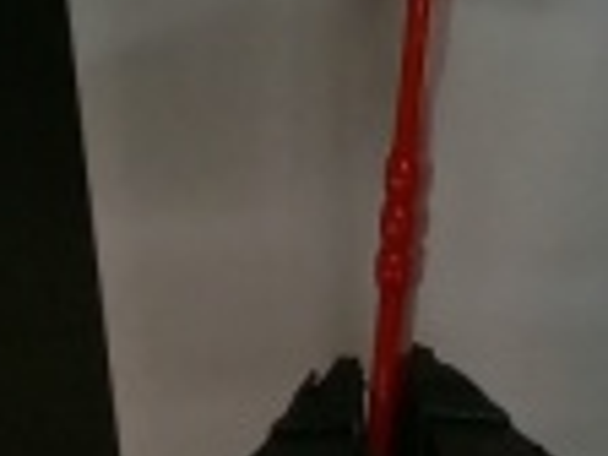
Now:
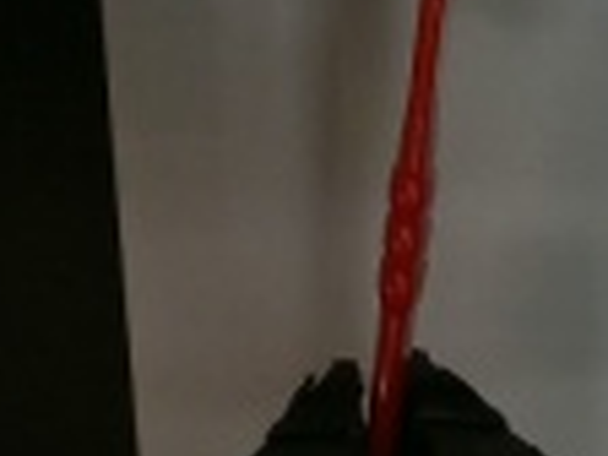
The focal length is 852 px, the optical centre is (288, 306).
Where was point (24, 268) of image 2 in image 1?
[8, 267]
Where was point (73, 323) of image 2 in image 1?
[54, 315]
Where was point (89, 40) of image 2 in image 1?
[60, 46]
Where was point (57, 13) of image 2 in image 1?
[30, 24]
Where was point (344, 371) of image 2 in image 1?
on the gripper
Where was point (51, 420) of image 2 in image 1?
[37, 412]
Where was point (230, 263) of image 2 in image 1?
[195, 241]
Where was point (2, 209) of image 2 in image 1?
out of view
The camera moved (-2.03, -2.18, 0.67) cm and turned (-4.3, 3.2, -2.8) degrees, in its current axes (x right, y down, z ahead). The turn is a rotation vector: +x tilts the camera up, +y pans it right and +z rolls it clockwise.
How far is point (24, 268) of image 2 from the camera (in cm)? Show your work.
Match in image 1: (8, 267)
Lens distortion: small, but non-square pixels can throw off triangulation
Depth ≈ 21.8 cm
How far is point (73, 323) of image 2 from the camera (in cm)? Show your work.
Match in image 1: (54, 315)
Lens distortion: small
Without the rotation = (54, 315) rotated by (4.3, -3.2, 2.8) degrees = (3, 238)
Disparity in y = 238 − 323 = -85 px
Pixels from centre = 238 − 306 = -68 px
Depth = (focal length × move down − pixels from centre × move ahead) ÷ disparity = (852 × (-2.18) − (-68) × 0.67) ÷ (-85) = (-1857.36 − (-45.56)) ÷ (-85) = -1811.8 ÷ (-85) = 21.3 cm
